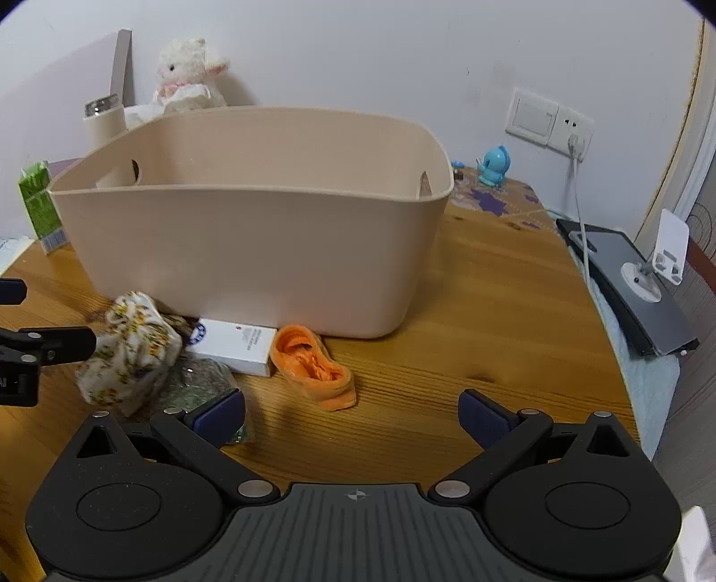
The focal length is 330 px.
With equal real widths, which would appear narrower in the image: the orange sock at column 336, row 383 or the blue figurine?
the blue figurine
Would the blue figurine be in the half of this photo touching the neighbouring image if the neighbour went on the left?
no
If the blue figurine should be pushed away from the orange sock at column 336, row 383, do the fingers go on its right or left side in the camera image?
left
